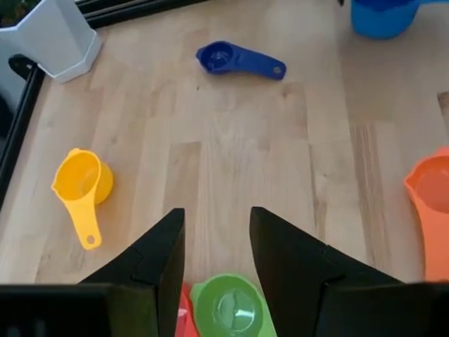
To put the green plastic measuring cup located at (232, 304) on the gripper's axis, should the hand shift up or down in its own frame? Move down.
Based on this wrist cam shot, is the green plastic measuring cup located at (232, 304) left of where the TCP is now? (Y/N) N
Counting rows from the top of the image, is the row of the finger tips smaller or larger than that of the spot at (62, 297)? The row number is smaller for the finger tips.
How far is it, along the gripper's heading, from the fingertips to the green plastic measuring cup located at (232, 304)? It's 15.2 centimetres.
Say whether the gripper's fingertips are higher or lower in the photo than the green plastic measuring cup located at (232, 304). The gripper's fingertips are higher in the photo.
